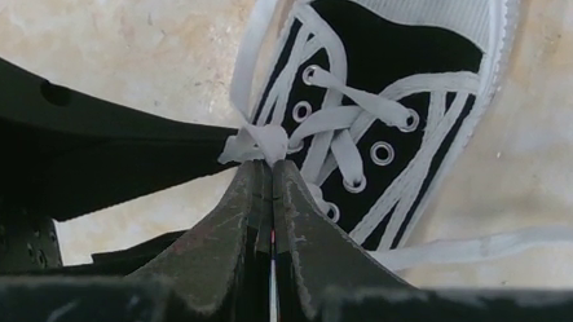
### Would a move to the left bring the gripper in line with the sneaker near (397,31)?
no

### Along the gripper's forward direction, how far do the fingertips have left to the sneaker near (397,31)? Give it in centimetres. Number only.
7.6

